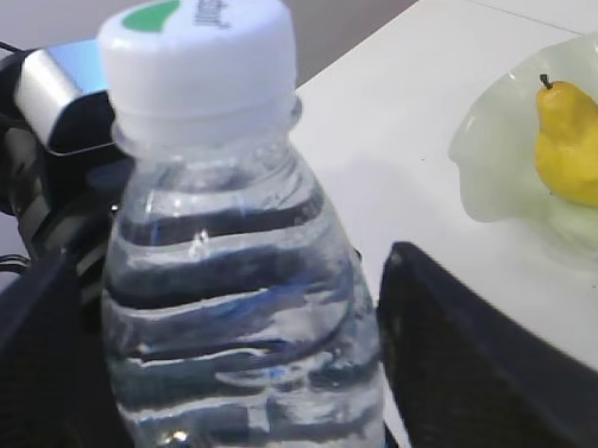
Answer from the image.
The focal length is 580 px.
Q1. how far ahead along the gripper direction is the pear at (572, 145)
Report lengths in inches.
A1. Approx. 10.2 inches

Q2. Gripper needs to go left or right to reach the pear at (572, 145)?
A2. Right

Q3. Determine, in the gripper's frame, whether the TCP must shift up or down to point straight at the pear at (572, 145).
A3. Down

